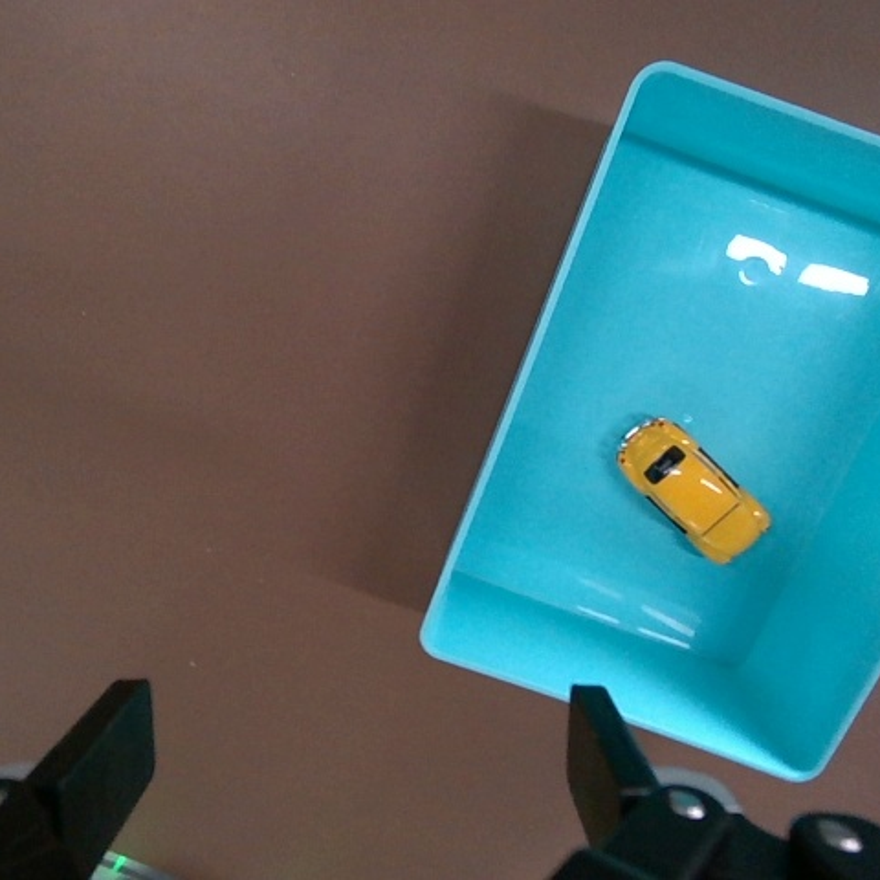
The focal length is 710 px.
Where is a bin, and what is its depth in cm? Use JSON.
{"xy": [528, 440], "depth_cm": 46.8}
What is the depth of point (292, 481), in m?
0.487
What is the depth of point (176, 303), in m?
0.464
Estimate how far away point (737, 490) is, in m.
0.439
